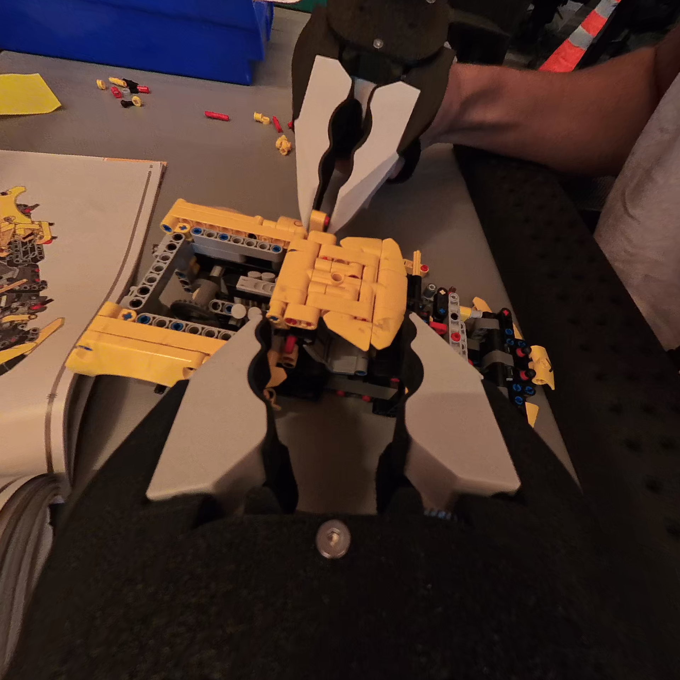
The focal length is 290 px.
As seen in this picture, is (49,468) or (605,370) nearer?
(49,468)

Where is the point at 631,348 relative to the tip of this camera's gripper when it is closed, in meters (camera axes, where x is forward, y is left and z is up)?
(0.052, -0.209, -0.021)

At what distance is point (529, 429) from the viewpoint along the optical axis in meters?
0.074

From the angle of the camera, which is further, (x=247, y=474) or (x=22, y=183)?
(x=22, y=183)

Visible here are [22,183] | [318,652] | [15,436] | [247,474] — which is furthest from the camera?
[22,183]

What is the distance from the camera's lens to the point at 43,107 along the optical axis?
270 millimetres

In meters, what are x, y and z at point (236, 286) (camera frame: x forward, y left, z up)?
(0.161, 0.058, 0.030)

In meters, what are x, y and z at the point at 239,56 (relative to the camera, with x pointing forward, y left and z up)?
(0.317, 0.112, 0.314)

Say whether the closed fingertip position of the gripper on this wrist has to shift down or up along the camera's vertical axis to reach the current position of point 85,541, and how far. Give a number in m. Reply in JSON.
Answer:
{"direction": "down", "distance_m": 0.051}

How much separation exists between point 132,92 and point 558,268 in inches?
17.87

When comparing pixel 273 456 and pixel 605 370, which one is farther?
pixel 605 370

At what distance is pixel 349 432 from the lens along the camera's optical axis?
0.558ft

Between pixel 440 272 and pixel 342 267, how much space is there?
0.133 meters

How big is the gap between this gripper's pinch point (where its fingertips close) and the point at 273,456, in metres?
0.092

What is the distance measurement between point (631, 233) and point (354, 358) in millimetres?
269

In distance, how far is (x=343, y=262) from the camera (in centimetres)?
14.6

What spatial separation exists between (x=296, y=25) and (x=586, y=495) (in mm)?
693

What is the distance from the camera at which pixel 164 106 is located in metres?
0.300

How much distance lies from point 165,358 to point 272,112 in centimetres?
33.0

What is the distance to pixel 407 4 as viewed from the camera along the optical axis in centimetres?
16.5

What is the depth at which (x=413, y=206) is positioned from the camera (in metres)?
0.279

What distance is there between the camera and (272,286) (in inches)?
6.33

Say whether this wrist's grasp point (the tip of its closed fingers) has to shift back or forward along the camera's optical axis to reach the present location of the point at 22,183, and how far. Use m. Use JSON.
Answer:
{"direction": "forward", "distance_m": 0.070}

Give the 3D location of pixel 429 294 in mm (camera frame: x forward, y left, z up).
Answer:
(196, -61, 31)

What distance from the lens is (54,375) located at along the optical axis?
0.140 m

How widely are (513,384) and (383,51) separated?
20.8cm

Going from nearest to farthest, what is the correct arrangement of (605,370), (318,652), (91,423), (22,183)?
(318,652) < (91,423) < (605,370) < (22,183)
